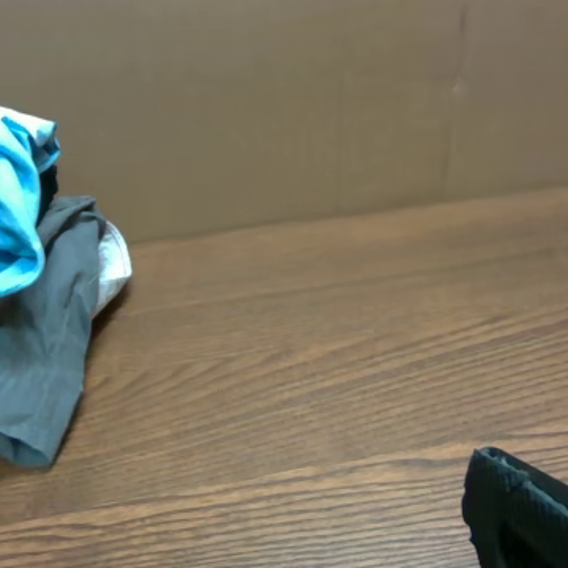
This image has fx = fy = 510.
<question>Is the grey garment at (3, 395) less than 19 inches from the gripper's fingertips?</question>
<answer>yes</answer>
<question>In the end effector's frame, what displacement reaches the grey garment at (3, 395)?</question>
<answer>5.2 inches to the left, 4.9 inches down and 7.0 inches forward</answer>
